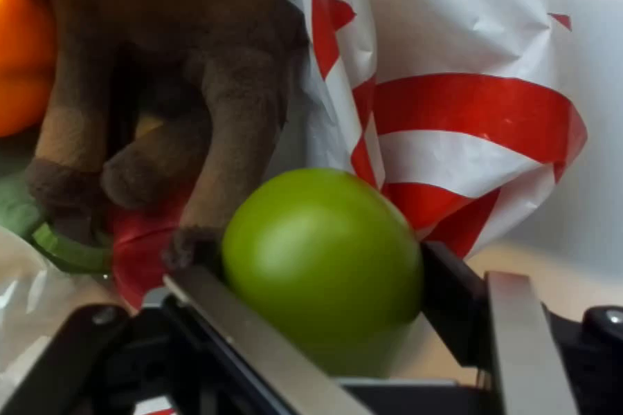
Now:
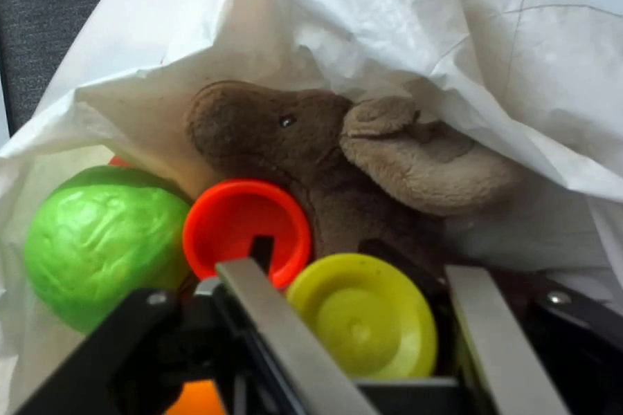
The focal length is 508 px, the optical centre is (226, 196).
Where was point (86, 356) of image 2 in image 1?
on the gripper
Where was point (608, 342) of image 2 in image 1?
on the gripper
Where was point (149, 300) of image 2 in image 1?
on the gripper
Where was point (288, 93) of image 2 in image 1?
out of view
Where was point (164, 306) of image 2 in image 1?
on the gripper
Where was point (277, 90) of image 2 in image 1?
out of view
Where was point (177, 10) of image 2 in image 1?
out of view
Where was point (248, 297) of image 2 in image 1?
on the gripper
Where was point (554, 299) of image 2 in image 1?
on the gripper
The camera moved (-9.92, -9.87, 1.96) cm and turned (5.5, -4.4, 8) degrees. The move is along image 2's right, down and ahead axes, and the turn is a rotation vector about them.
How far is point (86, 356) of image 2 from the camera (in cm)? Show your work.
In image 1: it moves with the camera, so can't triangulate
Depth by eye ≈ 9.6 cm
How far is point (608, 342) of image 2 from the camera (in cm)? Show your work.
In image 1: it moves with the camera, so can't triangulate
Depth by eye ≈ 10.6 cm
